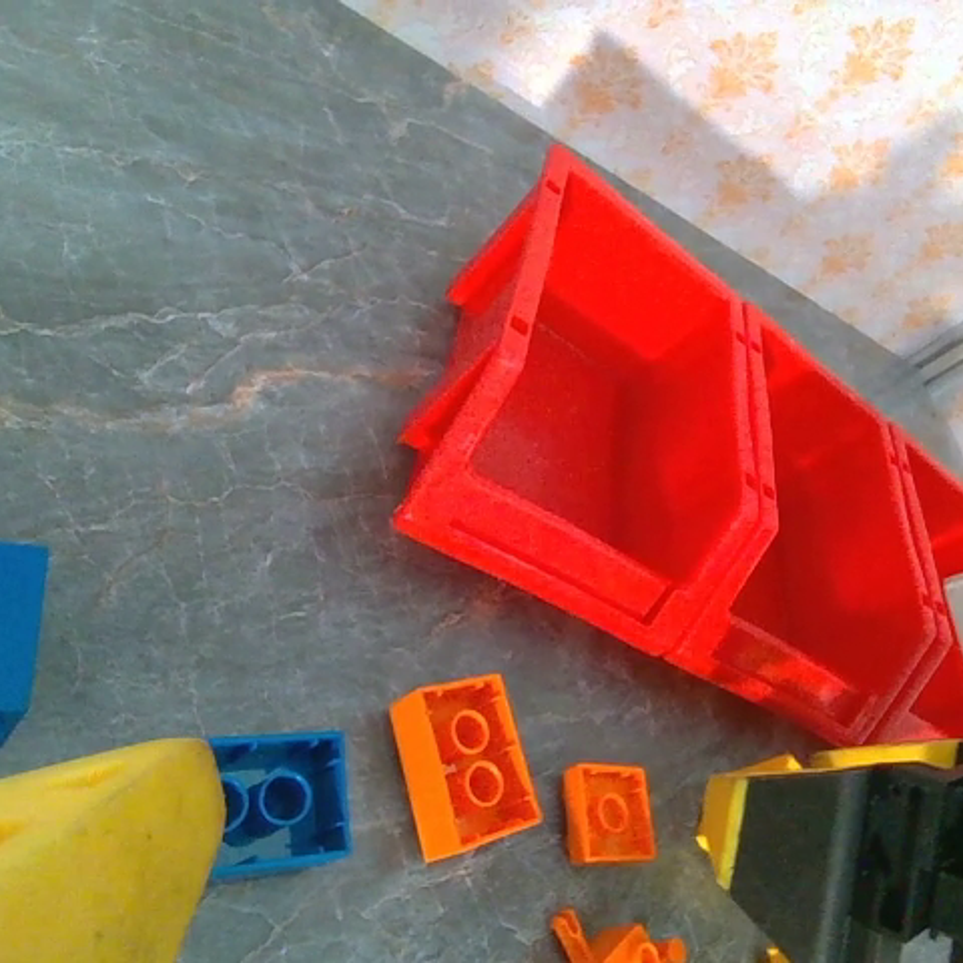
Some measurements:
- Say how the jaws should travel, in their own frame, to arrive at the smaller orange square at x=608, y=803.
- 0.003 metres to the right, 0.153 metres down and 0.134 metres forward in the hand's frame.
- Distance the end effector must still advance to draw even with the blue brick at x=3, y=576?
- I'd say 0.075 metres.
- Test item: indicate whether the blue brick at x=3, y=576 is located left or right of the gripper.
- Left.
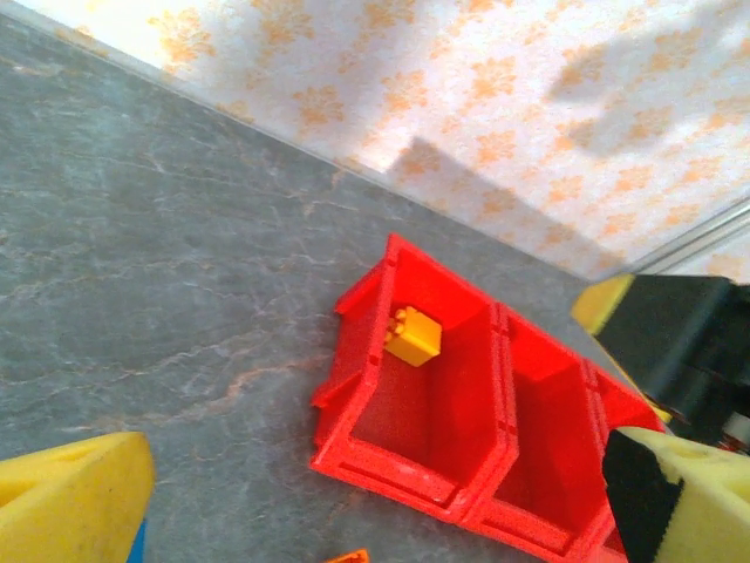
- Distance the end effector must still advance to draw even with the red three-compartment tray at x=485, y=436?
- I'd say 0.179 metres.
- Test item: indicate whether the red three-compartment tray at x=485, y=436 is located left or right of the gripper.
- Right.
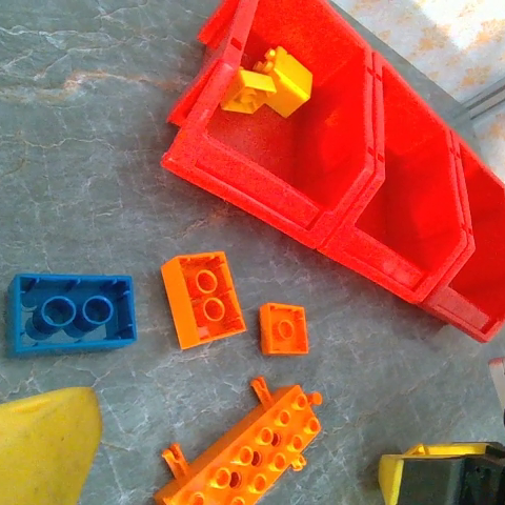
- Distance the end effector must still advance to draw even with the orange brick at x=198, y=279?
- I'd say 0.134 metres.
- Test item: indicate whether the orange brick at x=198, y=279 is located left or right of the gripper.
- Left.
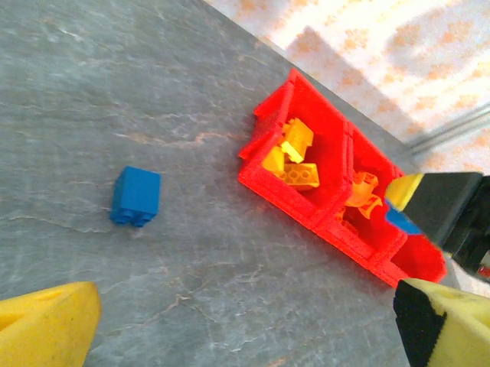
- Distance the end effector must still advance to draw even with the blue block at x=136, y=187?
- I'd say 0.156 metres.
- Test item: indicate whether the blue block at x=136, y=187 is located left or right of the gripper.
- Left.
